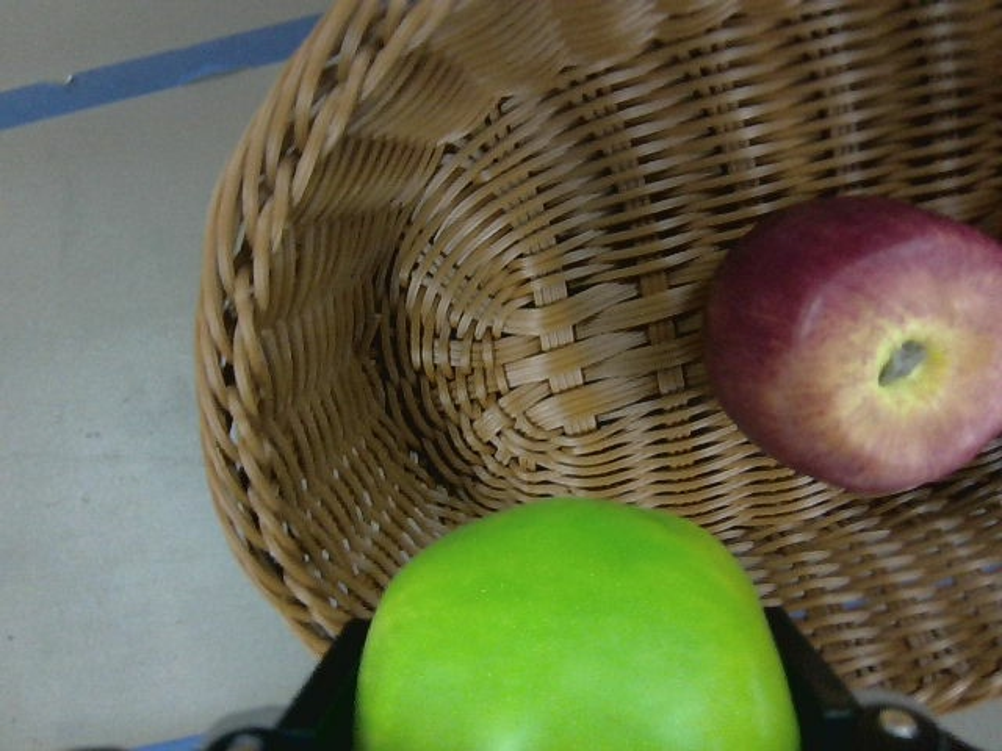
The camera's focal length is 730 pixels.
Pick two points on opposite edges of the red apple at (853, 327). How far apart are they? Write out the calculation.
True size: about 7.5 cm
Edges: (853, 197), (853, 490)
Size in pixels = 490 - 197 = 293 px
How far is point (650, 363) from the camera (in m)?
0.238
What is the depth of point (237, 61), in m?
0.210
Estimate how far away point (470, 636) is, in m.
0.123
